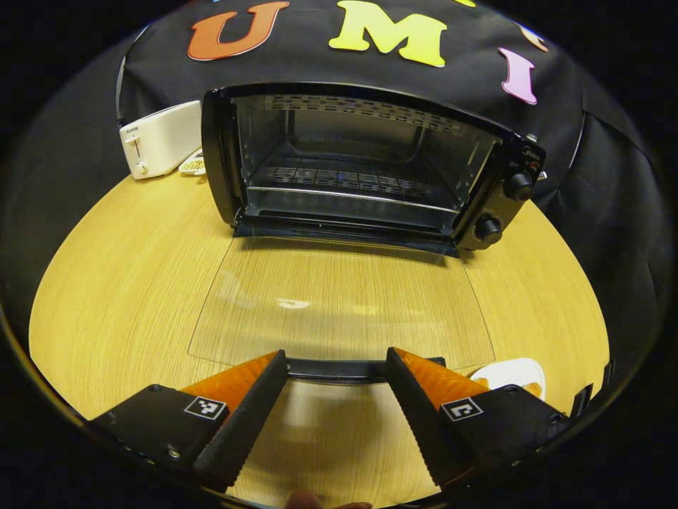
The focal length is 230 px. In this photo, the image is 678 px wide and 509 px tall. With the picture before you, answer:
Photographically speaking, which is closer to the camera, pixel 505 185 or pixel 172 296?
pixel 505 185

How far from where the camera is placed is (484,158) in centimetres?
16.7

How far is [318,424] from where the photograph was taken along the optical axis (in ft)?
0.427

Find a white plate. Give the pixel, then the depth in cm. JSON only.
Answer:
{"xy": [508, 370], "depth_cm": 15.8}

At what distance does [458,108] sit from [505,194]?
0.106 metres

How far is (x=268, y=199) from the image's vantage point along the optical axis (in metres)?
0.242

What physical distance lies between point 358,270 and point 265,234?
11.2 centimetres

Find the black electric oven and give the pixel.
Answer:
[357,160]

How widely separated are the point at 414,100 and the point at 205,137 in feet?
0.606

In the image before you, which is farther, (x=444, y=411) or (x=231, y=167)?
(x=231, y=167)

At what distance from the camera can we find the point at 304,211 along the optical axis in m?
0.253

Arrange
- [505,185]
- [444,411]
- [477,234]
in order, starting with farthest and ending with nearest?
[477,234], [505,185], [444,411]

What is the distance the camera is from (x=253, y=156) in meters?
0.222

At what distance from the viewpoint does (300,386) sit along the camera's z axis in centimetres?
15.3

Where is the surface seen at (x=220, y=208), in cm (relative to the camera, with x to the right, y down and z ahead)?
(-13.5, -6.0, 22.9)

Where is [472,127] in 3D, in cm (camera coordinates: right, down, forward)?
(11.7, -12.8, 14.5)

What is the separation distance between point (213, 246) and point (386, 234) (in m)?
0.206

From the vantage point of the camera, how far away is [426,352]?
0.183 metres

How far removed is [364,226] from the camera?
0.250m

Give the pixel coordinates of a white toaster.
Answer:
[160, 139]
